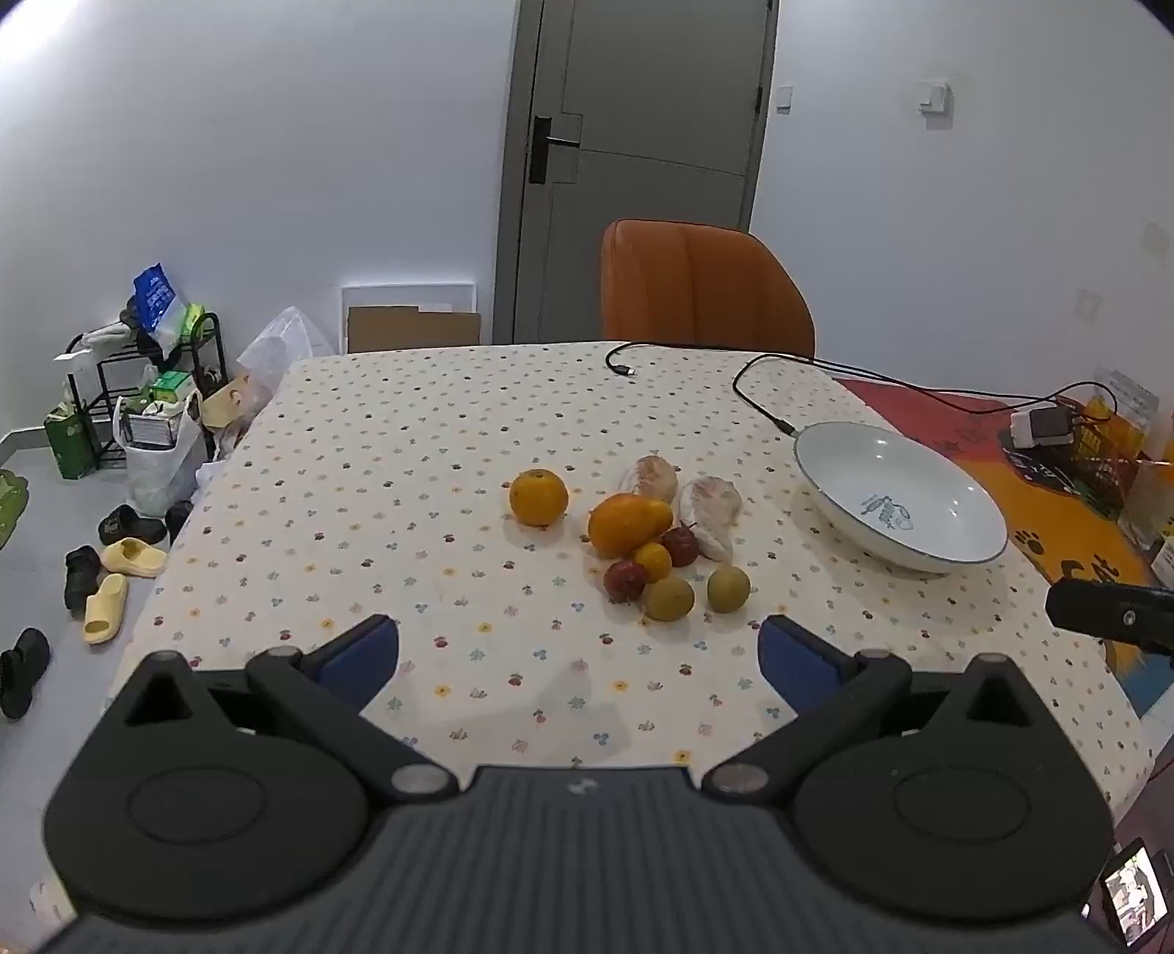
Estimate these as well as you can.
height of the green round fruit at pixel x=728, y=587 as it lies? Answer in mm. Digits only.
20
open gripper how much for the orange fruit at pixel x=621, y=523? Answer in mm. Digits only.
42
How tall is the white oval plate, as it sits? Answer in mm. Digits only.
40
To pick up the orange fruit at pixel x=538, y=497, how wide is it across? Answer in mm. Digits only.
39
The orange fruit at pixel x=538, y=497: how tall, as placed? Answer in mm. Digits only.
33
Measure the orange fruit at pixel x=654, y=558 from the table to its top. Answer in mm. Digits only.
20
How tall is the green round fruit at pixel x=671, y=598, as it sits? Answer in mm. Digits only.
19
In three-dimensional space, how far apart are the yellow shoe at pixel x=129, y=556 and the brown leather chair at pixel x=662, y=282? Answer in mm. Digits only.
1582
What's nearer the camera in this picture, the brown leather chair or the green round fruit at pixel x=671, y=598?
green round fruit
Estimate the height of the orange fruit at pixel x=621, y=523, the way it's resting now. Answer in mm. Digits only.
38
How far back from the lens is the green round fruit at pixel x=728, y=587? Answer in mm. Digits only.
312
